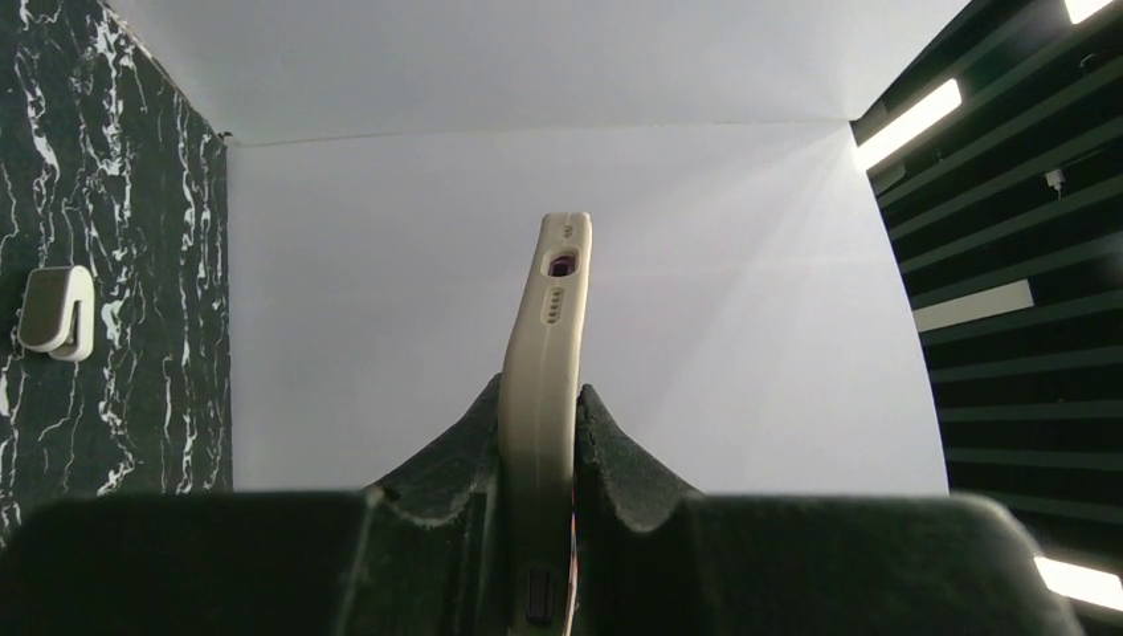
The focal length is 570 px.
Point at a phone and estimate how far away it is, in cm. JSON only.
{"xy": [539, 383], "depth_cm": 9.8}
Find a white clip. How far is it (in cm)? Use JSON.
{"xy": [56, 317], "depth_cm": 38.7}
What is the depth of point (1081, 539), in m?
1.761
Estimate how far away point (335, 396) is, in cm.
76.0
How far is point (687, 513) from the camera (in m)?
0.035
